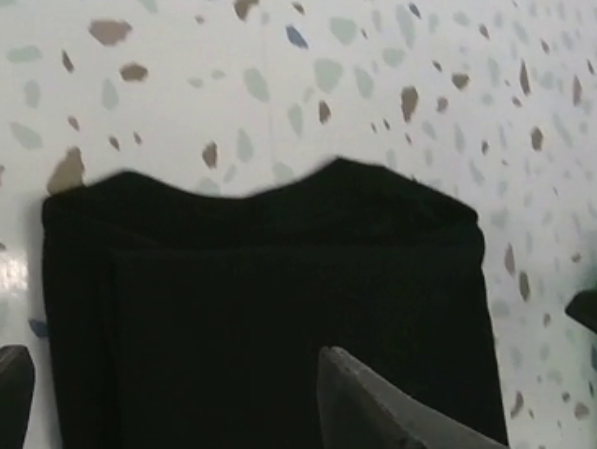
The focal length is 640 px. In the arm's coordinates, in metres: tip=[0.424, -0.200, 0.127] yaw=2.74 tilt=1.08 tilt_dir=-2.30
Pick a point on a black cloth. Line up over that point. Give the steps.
Black cloth: pixel (194, 306)
Spot straight below the gripper: (27, 355)
Error right in the picture ≈ 0.073 m
Error up in the picture ≈ 0.022 m
Picture right, in the arm's axes = (cos(yaw), sin(yaw)) = (cos(2.74), sin(2.74)) = (-0.920, 0.391)
Picture up, in the arm's axes = (-sin(yaw), cos(yaw)) = (-0.391, -0.920)
Move = error right × picture right + error up × picture up = 0.073 × (-0.920, 0.391) + 0.022 × (-0.391, -0.920) = (-0.076, 0.008) m
New position = tip + move = (0.424, -0.200) + (-0.076, 0.008) = (0.348, -0.192) m
Length of the move = √((-0.076)² + 0.008²) = 0.076 m
Lined up to begin with (within 0.02 m)? 0.076 ≥ 0.02, so no
